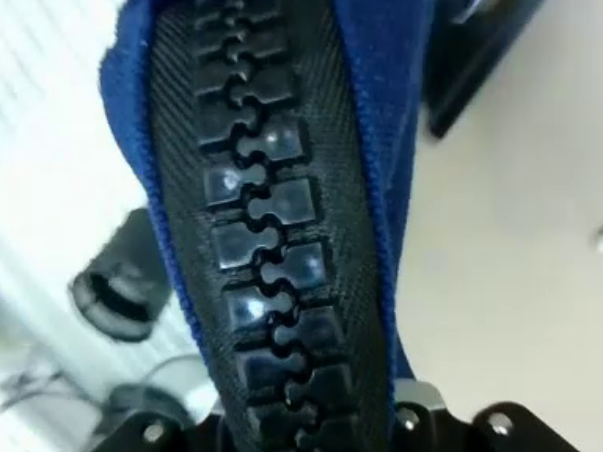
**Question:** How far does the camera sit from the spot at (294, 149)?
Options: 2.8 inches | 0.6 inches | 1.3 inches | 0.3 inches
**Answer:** 2.8 inches

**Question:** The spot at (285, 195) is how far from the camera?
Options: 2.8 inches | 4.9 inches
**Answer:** 2.8 inches

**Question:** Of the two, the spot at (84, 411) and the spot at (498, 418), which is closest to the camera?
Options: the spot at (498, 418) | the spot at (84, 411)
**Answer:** the spot at (498, 418)

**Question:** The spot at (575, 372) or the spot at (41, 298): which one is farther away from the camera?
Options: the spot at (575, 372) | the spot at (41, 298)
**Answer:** the spot at (41, 298)

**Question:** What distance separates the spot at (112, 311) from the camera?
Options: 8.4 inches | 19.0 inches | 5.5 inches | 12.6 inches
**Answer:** 19.0 inches

